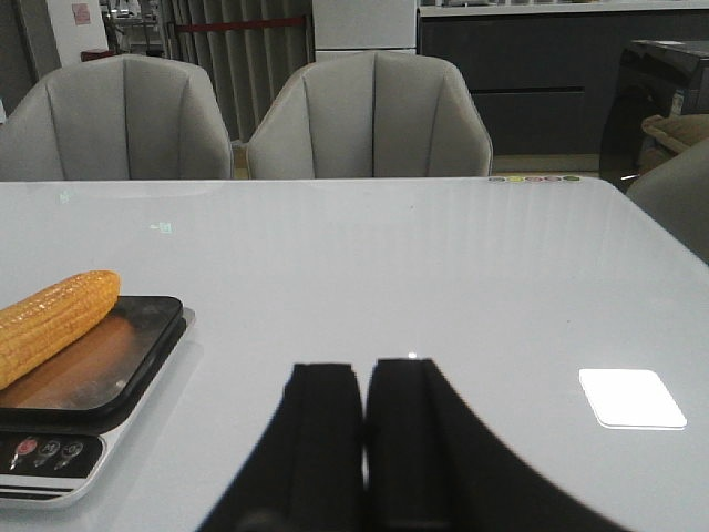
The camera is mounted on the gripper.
Could you check if point (695, 433) is closer to the camera than 84 centimeters?
Answer:
Yes.
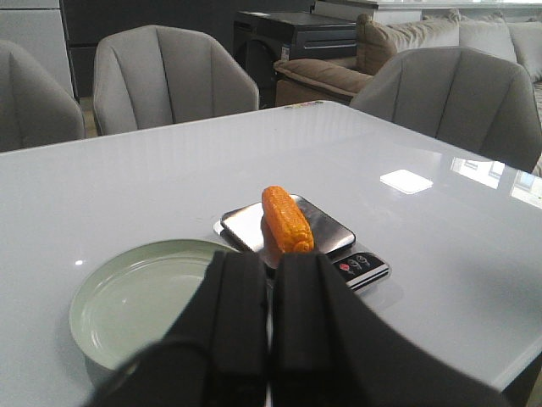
Could you check if point (190, 293) is closer to the camera than 20 centimeters?
Answer:
No.
